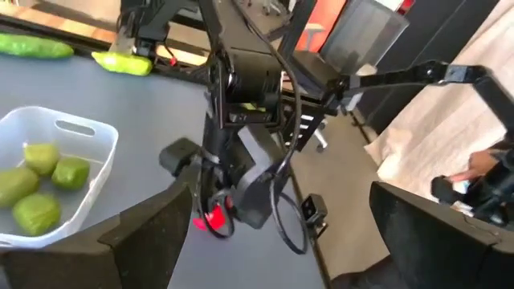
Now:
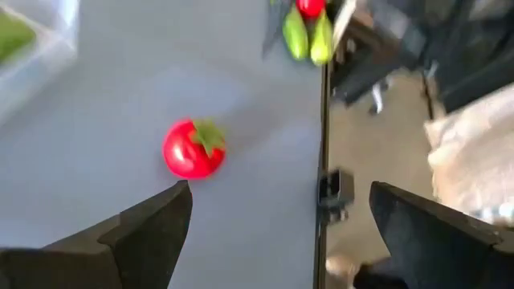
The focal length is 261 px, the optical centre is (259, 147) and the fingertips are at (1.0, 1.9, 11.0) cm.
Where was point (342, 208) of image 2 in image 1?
[322, 220]
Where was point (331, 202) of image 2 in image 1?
[314, 218]
